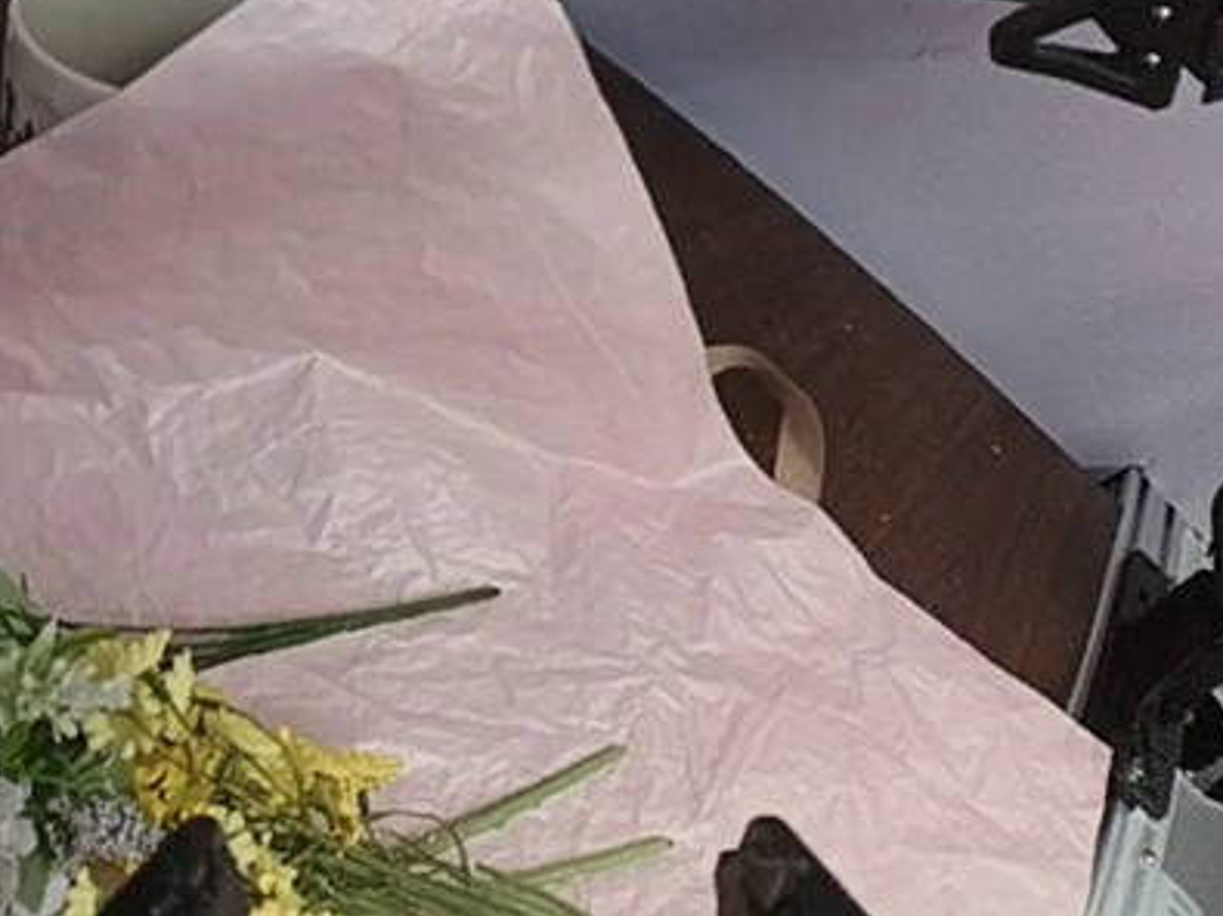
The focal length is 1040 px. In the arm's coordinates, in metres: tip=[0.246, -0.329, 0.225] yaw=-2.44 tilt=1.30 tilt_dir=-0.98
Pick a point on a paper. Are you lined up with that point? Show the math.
Paper: at (317, 329)
Spot straight below the gripper: below the image
Offset right in the image: about -0.003 m
Offset up in the image: about 0.249 m
Image right, in the arm's axes = (cos(yaw), sin(yaw)) = (cos(-2.44), sin(-2.44)) = (-0.764, -0.645)
Image up, in the arm's axes = (-sin(yaw), cos(yaw)) = (0.645, -0.764)
Move = offset right * image right + offset up * image up = -0.003 * (-0.764, -0.645) + 0.249 * (0.645, -0.764) = (0.163, -0.188) m
Target = tip + move = (0.246, -0.329) + (0.163, -0.188) = (0.409, -0.517) m
Distance to move = sqrt(0.163^2 + (-0.188)^2) = 0.249 m
Lined up (within 0.02 m)? 0.249 >= 0.02, so no
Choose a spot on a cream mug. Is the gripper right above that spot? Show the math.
Cream mug: at (97, 13)
Spot straight below the gripper: below the image
Offset right in the image: about -0.112 m
Offset up in the image: about 0.291 m
Image right, in the arm's axes = (cos(yaw), sin(yaw)) = (cos(-2.44), sin(-2.44)) = (-0.764, -0.645)
Image up, in the arm's axes = (-sin(yaw), cos(yaw)) = (0.645, -0.764)
Move = offset right * image right + offset up * image up = -0.112 * (-0.764, -0.645) + 0.291 * (0.645, -0.764) = (0.273, -0.150) m
Target = tip + move = (0.246, -0.329) + (0.273, -0.150) = (0.519, -0.479) m
Distance to move = sqrt(0.273^2 + (-0.150)^2) = 0.311 m
Lined up (within 0.02 m)? 0.311 >= 0.02, so no
